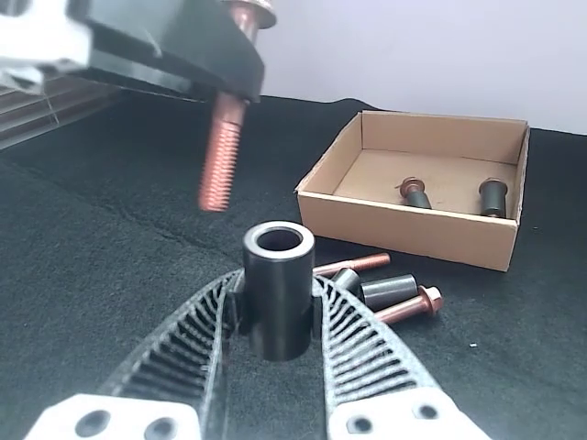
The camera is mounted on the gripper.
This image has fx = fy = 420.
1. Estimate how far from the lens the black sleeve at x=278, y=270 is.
It's roughly 11.2 cm from the lens.
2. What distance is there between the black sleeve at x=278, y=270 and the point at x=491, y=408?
About 17.4 cm, straight-line.
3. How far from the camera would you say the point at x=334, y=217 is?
31.6 cm, roughly.
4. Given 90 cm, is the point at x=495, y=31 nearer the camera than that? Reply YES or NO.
YES
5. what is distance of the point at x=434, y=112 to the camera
49.1 cm from the camera.
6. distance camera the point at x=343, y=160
40.8 cm, roughly.
